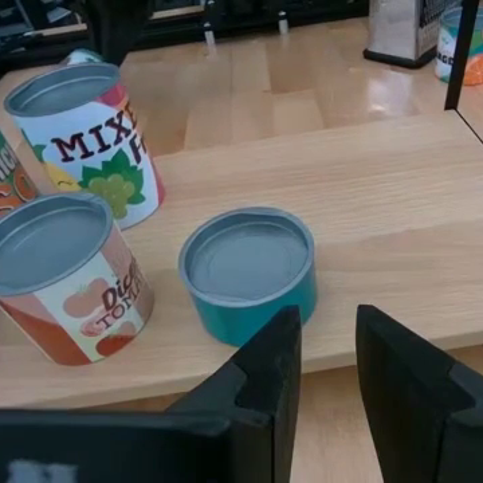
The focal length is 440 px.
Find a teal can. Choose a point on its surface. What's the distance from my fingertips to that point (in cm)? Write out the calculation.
Where the fingertips would meet: at (326, 322), depth ≈ 11.0 cm
Teal can: at (248, 270), depth ≈ 20.6 cm
Forward = object depth − fingertip depth = 20.6 − 11.0 = 9.6 cm
Right of the fingertips ≈ -2.8 cm
Down from the fingertips ≈ -0.8 cm
Distance = √(forward² + right² + down²) = √(9.6² + (-2.8)² + (-0.8)²) = 10.0 cm
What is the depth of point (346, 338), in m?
0.20
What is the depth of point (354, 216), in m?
0.26
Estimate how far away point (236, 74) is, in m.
0.54
